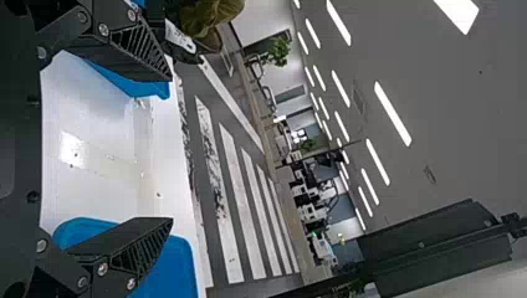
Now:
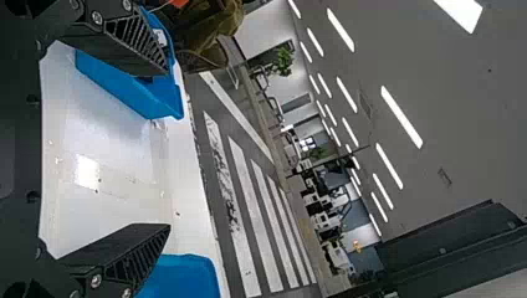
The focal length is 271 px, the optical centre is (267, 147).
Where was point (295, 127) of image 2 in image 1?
[287, 118]
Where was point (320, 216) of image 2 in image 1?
[307, 208]
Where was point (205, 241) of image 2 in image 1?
[186, 223]
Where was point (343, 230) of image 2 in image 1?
[329, 222]
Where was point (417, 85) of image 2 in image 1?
[409, 83]
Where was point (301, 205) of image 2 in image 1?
[289, 196]
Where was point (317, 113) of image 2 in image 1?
[310, 106]
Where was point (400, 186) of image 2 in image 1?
[387, 183]
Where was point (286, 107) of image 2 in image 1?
[280, 97]
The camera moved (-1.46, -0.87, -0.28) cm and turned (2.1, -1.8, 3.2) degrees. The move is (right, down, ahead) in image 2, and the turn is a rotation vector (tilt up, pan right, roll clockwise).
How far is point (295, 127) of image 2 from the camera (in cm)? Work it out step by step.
Same point in image 1: (287, 118)
Lens distortion: small
With the camera's turn undone = (287, 118) rotated by (-2.1, 1.8, -3.2) degrees = (294, 127)
Shift in x = 294 - 295 = -1 px, too small to triangulate
Depth ≈ 854.4 cm
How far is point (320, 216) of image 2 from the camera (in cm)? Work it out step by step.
Same point in image 1: (307, 208)
Lens distortion: small
With the camera's turn undone = (307, 208) rotated by (-2.1, 1.8, -3.2) degrees = (320, 216)
Shift in x = 320 - 320 = 0 px, too small to triangulate
Depth ≈ 948.4 cm
